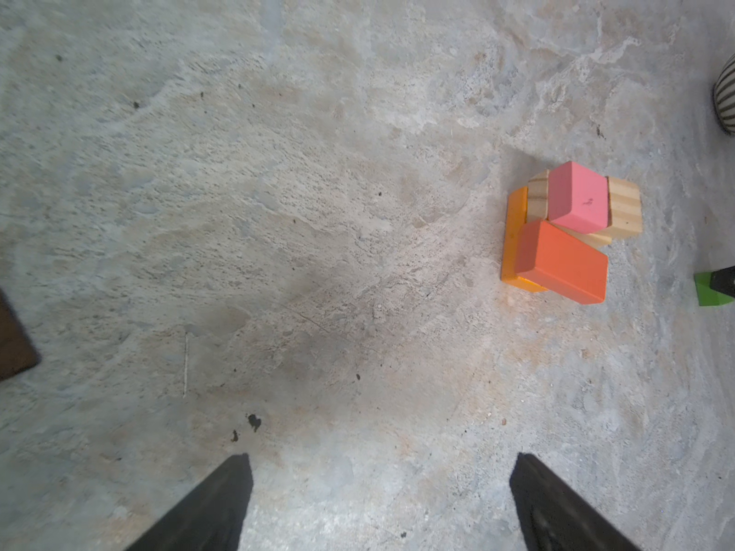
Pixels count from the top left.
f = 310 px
Suppose the gripper grabbed at its current spot and missed the orange block at x=558, y=262; from the camera's view, was the orange block at x=558, y=262 to the left or right of the miss? -> right
If a tool must reach the green block at x=711, y=297 from the side facing the pink block at x=579, y=188, is that right or left, from the camera's view? -> left
Relative to the tan block at x=625, y=201, is steering to the left a move away from or toward it? -> away from
Which image direction, right or left, takes a centred tool away from the pink block at x=579, y=188? -> left
In an image editor, if I drag the gripper horizontally until it overlaps the tan block at x=625, y=201, which direction, left or right, do I drag? -> right
Counting the green block at x=711, y=297 and the orange block at x=558, y=262, how many lie further right in the image than the orange block at x=558, y=262: none or one? -> one
